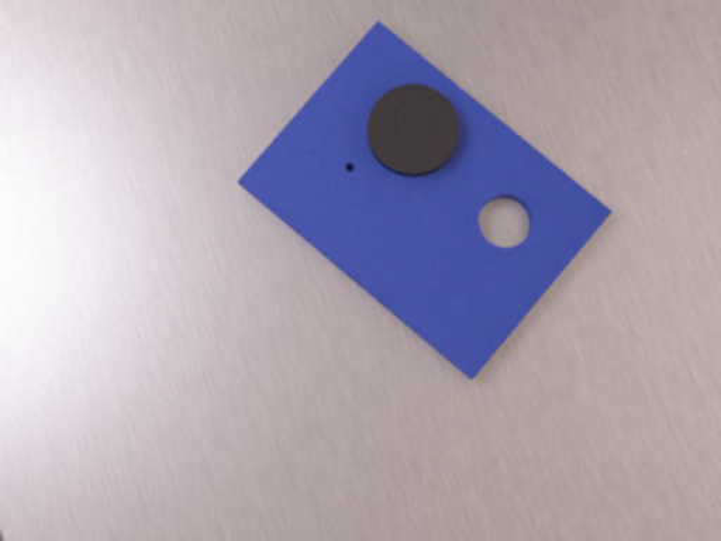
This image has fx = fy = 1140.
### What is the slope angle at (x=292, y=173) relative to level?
approx. 0 deg

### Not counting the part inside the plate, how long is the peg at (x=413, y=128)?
approx. 0.007 m

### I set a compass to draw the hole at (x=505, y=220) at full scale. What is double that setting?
approx. 0.024 m

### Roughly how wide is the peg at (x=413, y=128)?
approx. 0.042 m

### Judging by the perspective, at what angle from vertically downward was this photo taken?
approx. 7 deg

